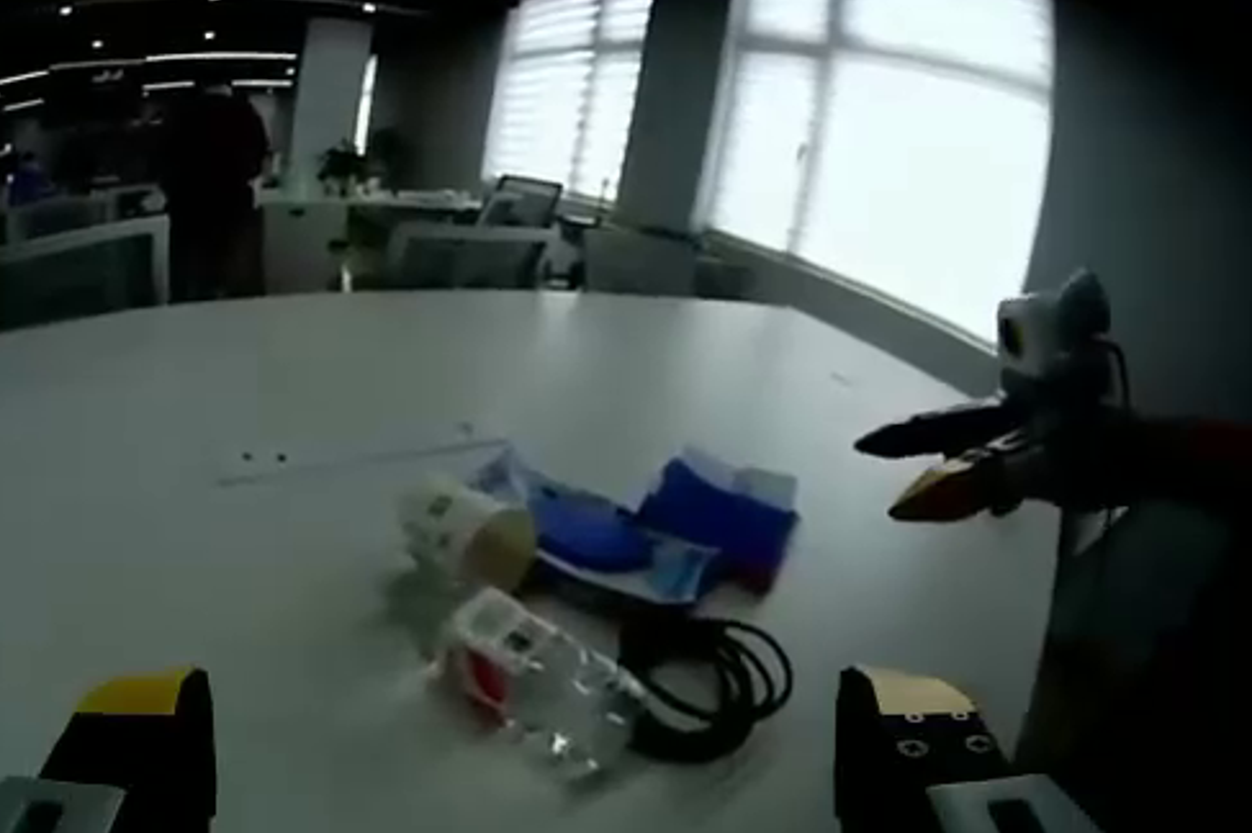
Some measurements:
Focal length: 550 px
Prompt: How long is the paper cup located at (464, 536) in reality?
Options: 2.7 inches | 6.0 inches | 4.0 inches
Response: 4.0 inches

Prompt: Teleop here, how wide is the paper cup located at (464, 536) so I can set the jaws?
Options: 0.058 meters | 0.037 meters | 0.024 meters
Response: 0.058 meters

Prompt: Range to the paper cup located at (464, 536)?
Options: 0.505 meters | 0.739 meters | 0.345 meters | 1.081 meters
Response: 0.345 meters

